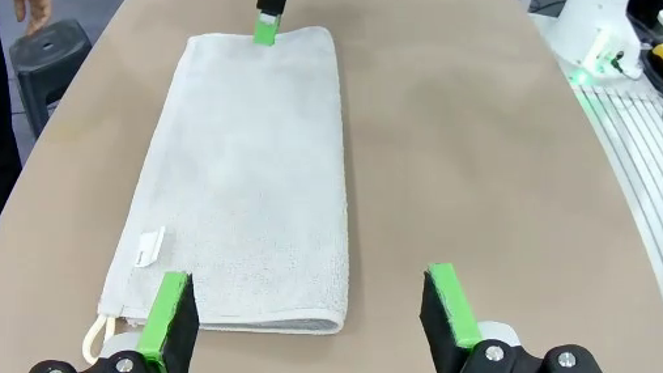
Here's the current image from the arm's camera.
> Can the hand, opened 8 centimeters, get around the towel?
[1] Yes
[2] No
2
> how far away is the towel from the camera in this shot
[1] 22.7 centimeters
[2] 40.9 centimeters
2
